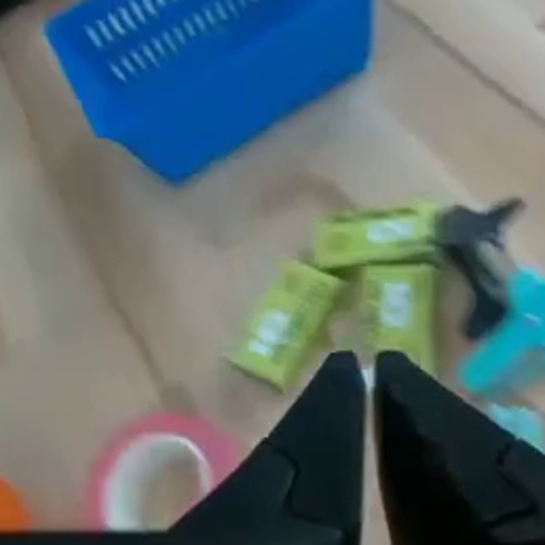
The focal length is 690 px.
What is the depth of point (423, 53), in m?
0.362
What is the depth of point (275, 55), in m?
0.322
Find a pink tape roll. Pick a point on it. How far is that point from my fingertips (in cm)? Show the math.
Where the fingertips would meet: pixel (384, 394), depth ≈ 10.9 cm
Pink tape roll: pixel (165, 436), depth ≈ 28.9 cm
Forward = object depth - fingertip depth = 28.9 - 10.9 = 18.0 cm
Right of the fingertips ≈ -7.5 cm
Down from the fingertips ≈ 4.8 cm
Distance = √(forward² + right² + down²) = √(18.0² + (-7.5)² + 4.8²) = 20.1 cm
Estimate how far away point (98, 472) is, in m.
0.289
